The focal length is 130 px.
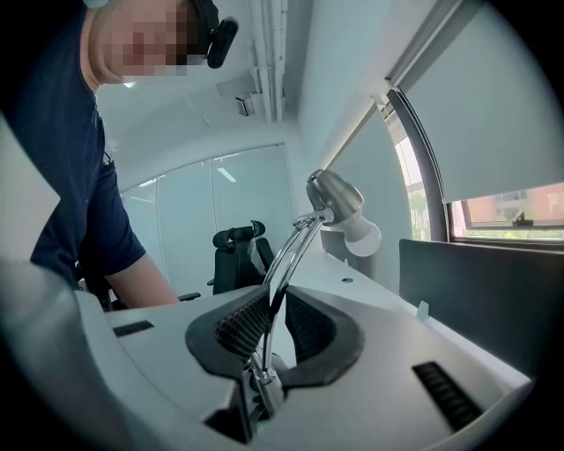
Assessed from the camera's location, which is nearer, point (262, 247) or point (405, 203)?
point (405, 203)

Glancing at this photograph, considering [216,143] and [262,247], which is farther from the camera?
[216,143]

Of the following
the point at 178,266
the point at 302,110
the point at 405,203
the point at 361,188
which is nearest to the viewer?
the point at 405,203

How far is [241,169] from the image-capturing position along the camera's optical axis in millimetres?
1810

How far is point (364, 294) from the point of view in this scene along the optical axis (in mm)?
499

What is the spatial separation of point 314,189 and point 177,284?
2.628 meters

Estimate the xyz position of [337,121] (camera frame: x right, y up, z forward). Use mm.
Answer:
(370, 688, 739)

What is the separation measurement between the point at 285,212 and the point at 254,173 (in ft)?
2.390

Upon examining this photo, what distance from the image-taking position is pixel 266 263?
45.33 inches

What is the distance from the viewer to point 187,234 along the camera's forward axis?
1.778 meters

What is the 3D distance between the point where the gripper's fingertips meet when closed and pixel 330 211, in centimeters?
8.5

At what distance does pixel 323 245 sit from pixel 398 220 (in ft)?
2.999

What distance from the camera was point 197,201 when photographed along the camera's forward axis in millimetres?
1789

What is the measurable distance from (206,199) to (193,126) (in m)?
1.423

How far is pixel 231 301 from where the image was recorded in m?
0.076

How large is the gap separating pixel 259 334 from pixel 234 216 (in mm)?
1841

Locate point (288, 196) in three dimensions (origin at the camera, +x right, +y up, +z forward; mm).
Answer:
(85, 365, 1816)

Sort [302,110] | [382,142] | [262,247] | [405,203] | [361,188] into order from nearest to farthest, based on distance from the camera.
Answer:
[405,203] < [382,142] < [361,188] < [262,247] < [302,110]

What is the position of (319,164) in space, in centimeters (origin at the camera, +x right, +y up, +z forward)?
(41.3, 65.9, 138.8)

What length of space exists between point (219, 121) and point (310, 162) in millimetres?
1713

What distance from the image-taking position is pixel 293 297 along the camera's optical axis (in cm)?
9.2

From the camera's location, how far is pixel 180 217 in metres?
1.780

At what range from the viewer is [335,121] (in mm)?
761

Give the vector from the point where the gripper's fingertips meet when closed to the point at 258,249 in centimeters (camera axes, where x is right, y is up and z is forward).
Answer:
(-21.1, -19.0, 108.7)

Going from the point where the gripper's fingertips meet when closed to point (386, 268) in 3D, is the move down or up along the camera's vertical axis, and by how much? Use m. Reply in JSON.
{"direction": "down", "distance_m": 0.208}

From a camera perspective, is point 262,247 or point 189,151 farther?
point 189,151

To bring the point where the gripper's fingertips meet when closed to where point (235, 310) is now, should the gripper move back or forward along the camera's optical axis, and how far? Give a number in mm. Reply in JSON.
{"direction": "back", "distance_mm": 40}
